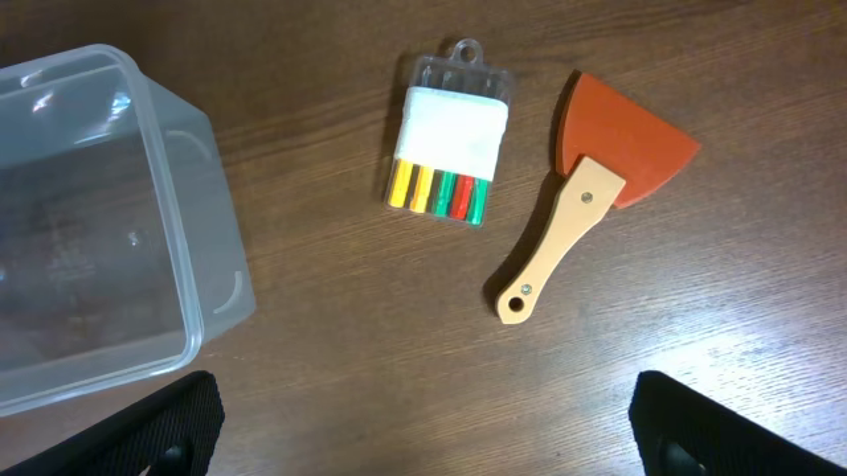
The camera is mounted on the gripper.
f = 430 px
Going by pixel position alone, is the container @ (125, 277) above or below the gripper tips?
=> Above
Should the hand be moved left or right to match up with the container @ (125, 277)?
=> Left
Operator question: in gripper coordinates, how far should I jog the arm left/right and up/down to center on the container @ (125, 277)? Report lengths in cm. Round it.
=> 24 cm left and 10 cm down
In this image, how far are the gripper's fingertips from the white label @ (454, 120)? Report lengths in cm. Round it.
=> 23 cm
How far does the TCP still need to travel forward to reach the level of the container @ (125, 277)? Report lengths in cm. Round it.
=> 23 cm
